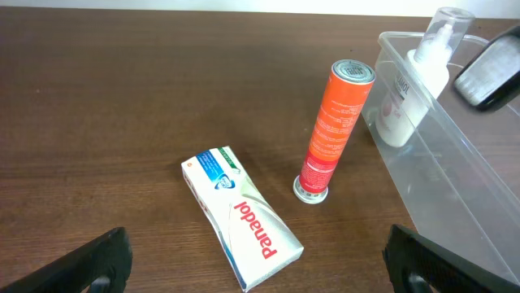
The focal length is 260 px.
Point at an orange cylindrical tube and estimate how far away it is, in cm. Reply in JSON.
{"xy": [353, 76], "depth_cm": 16.0}
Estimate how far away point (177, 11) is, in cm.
53.8
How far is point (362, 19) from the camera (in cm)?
58.3
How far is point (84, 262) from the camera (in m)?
0.071
